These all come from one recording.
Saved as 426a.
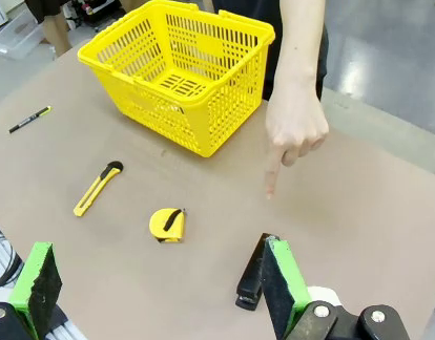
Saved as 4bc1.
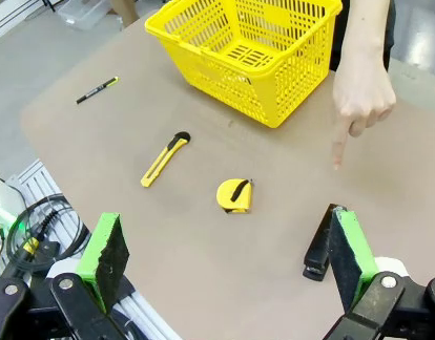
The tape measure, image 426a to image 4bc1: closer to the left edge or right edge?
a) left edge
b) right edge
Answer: b)
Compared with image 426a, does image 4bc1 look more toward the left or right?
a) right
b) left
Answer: b)
